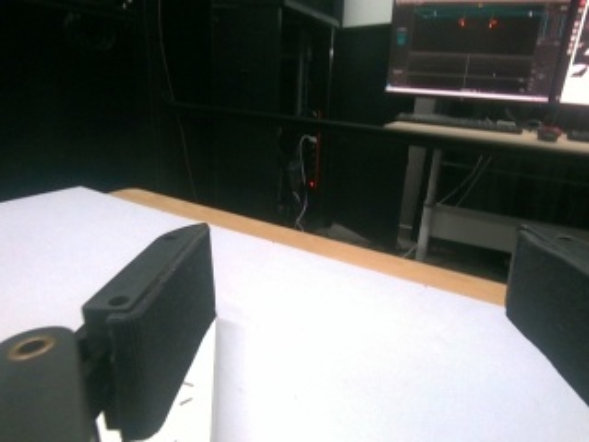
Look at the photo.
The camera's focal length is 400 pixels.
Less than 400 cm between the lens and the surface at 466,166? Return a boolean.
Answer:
True
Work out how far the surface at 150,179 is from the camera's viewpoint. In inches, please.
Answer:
55.5 in.
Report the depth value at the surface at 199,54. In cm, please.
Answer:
158.7 cm.
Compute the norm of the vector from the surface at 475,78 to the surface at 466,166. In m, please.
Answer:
0.519 m.
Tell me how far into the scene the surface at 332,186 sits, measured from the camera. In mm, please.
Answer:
2441 mm.
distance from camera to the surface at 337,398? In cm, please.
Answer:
27.4 cm.
